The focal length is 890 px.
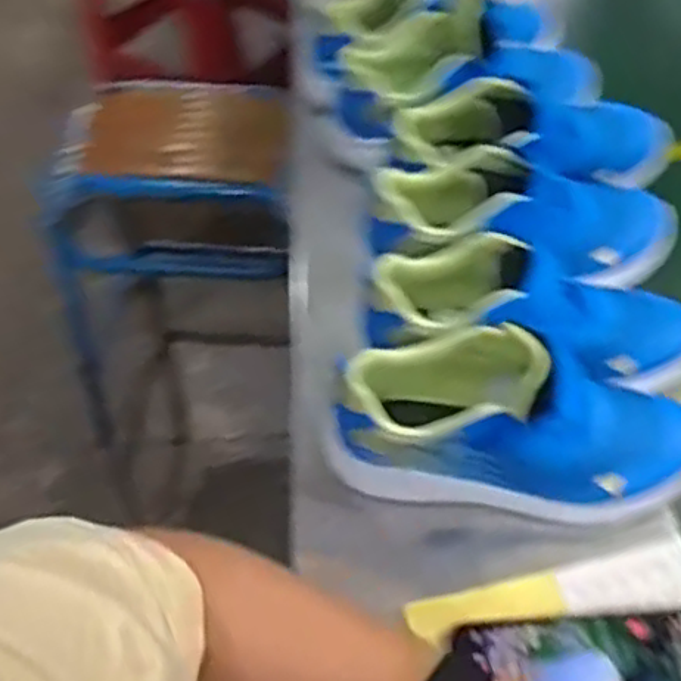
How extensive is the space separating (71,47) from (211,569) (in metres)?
2.184

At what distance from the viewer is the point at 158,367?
1.540 meters

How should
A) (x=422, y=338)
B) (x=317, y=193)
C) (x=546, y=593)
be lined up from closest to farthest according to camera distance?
(x=546, y=593) < (x=422, y=338) < (x=317, y=193)

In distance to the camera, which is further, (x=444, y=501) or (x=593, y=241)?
(x=593, y=241)

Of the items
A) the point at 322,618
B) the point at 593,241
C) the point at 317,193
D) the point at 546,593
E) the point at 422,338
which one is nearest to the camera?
the point at 322,618

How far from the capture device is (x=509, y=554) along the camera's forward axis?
0.610 meters

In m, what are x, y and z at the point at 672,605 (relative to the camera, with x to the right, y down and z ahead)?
(0.215, 0.172, 0.551)

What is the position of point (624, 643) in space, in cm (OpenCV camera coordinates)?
(17.8, 19.1, 53.8)

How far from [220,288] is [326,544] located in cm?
94.3

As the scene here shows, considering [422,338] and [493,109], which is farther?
[493,109]

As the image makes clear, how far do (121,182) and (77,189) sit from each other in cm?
6.3

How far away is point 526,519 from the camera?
614mm

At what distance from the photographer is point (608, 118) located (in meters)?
0.769

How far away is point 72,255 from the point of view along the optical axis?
1.182 meters

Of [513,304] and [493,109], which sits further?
[493,109]

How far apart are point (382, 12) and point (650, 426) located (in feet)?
1.581

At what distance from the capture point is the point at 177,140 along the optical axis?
3.986 ft

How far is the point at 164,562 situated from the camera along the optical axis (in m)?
0.376

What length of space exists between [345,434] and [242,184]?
0.620 m

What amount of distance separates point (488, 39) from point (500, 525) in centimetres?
41.9

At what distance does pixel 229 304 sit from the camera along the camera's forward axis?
5.086 ft

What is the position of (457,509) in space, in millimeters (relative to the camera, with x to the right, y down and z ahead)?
(83, 120, 622)

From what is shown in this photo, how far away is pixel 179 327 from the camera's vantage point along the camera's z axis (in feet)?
5.088
